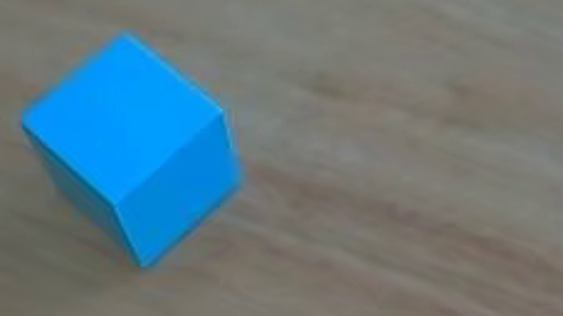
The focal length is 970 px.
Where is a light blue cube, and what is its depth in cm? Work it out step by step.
Pixel: (134, 144)
Edges: (72, 75), (204, 219)
Size in pixels = √((204 - 72)² + (219 - 75)²) = 195 px
Physical size ≈ 4.1 cm
Distance from the camera = focal length · physical size / size in pixels = 970 · 4.1 / 195 = 20.4 cm
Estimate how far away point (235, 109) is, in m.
0.234
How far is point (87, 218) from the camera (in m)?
0.221
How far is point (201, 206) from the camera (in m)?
0.216
